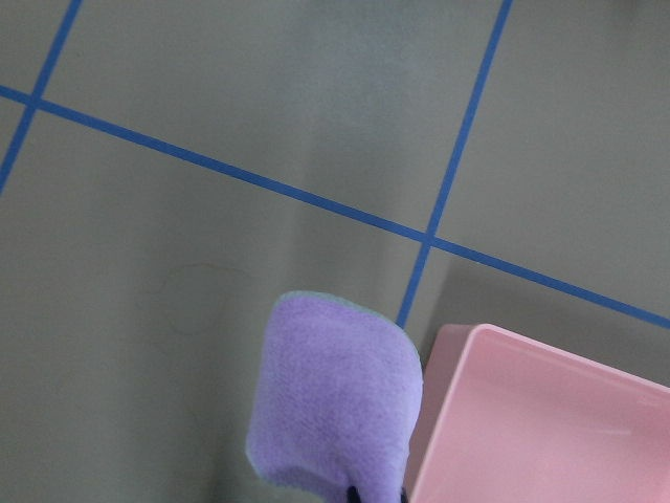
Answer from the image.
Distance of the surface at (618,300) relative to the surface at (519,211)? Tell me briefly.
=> The distance is about 6 in.
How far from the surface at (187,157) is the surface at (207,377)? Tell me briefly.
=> Straight line: 8 in.
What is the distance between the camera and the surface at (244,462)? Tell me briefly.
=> Roughly 18 in.
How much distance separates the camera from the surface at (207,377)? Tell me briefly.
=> Estimated at 18 in.
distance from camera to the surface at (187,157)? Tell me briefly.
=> 18 in from the camera.
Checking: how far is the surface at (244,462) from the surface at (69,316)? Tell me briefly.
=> Around 8 in.
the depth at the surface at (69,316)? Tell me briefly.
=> Approximately 18 in.
